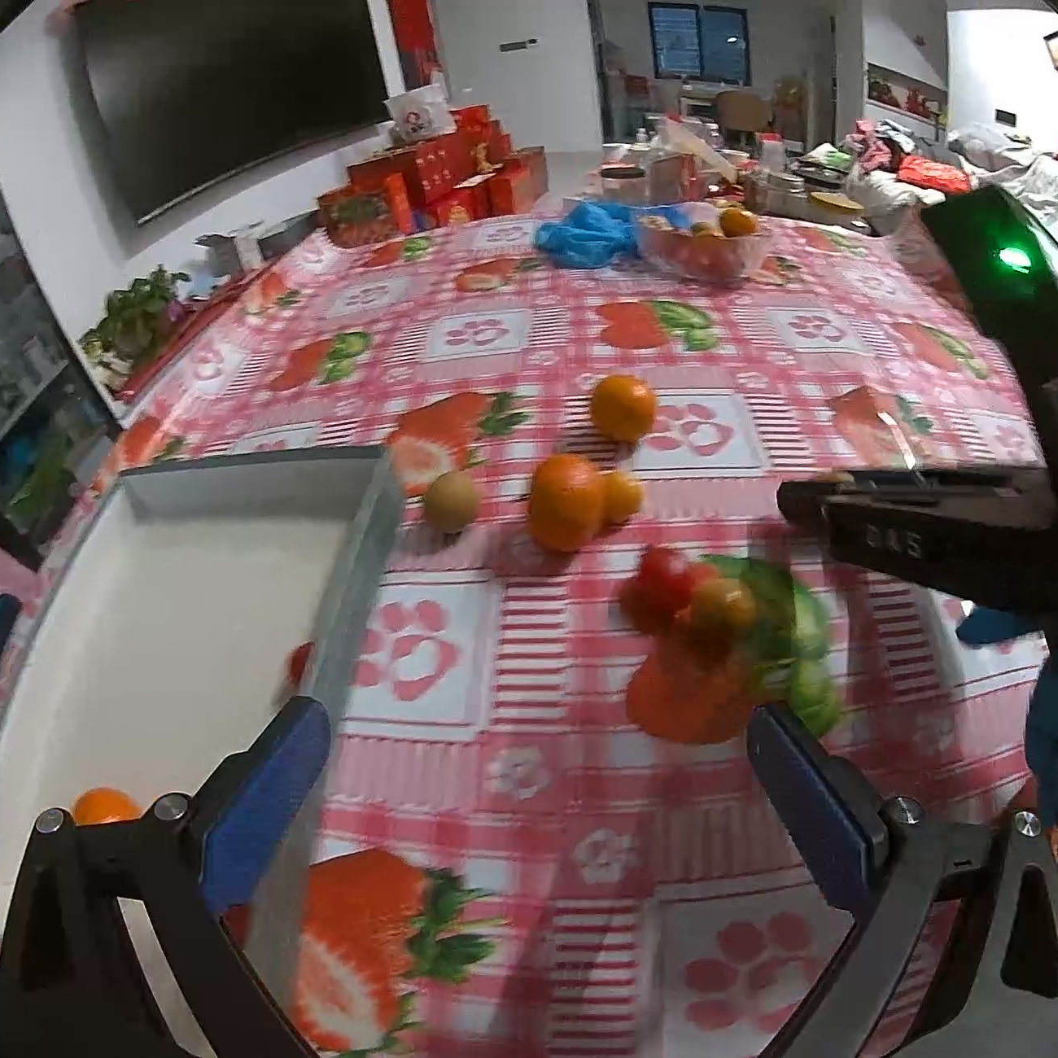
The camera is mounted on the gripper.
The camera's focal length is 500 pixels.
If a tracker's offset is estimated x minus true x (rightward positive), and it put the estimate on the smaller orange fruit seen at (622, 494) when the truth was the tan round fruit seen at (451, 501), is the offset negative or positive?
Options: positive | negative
positive
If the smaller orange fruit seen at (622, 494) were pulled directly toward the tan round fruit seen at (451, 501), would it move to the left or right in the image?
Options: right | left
left
